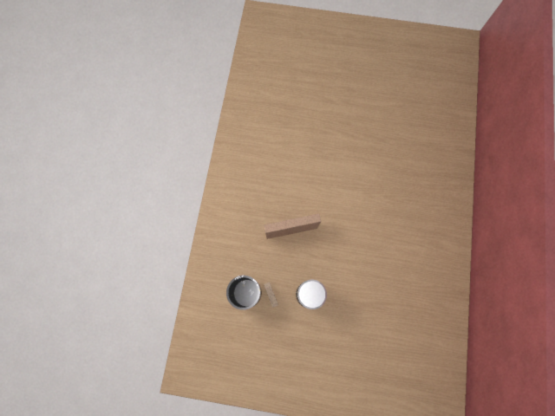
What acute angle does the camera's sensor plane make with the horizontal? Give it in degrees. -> 14 degrees
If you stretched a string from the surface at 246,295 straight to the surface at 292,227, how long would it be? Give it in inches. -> 8.5 in
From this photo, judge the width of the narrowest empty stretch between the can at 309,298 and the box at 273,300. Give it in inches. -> 1.9 in
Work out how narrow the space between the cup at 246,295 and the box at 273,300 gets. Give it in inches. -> 0.4 in
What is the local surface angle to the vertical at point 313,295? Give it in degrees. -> 90 degrees
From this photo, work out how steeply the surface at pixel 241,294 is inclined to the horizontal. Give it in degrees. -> 0 degrees
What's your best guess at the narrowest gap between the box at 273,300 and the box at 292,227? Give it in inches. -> 4.4 in
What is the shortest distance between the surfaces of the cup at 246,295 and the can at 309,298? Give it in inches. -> 3.4 in
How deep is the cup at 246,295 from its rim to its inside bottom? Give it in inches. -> 4.2 in
